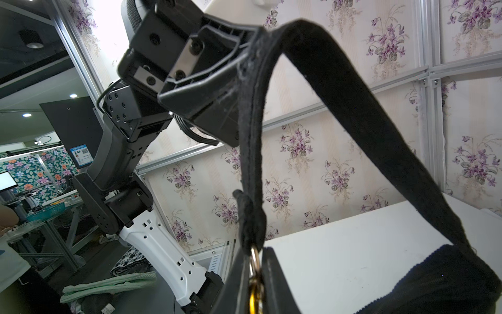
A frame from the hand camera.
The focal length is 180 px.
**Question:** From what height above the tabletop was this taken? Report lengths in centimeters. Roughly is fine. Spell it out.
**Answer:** Forty-five centimetres

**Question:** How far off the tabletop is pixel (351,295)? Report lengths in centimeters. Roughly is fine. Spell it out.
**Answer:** Zero centimetres

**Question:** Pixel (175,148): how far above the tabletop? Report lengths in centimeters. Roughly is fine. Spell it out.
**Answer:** Forty centimetres

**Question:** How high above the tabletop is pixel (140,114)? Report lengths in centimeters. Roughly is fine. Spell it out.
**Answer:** Forty-eight centimetres

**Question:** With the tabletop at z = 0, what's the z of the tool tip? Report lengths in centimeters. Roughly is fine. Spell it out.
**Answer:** Thirty-eight centimetres

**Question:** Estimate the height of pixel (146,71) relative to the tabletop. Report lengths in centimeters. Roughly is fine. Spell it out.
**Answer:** Forty-nine centimetres

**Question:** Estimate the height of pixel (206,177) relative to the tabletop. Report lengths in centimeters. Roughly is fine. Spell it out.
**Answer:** Twenty-seven centimetres

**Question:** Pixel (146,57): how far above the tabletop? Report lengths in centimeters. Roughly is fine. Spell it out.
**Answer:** Forty-nine centimetres

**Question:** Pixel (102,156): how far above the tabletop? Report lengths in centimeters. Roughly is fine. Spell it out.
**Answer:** Forty-five centimetres

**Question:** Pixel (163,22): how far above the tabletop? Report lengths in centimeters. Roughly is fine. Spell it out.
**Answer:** Fifty-one centimetres

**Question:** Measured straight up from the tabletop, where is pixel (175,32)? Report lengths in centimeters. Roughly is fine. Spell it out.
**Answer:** Fifty centimetres

